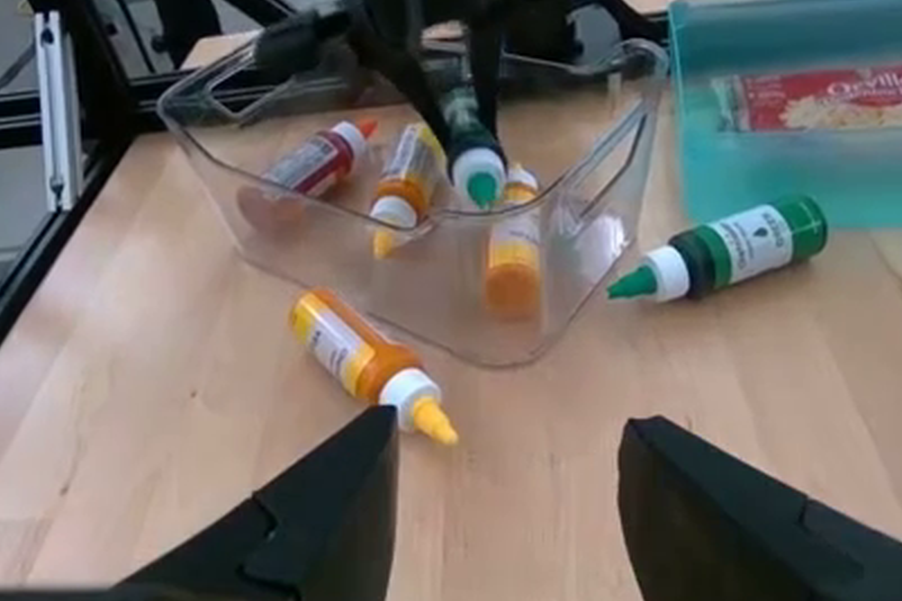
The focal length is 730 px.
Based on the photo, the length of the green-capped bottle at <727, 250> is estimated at 119 mm.
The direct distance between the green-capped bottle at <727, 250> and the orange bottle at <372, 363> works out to 189 mm.
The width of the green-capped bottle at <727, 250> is 33 mm.
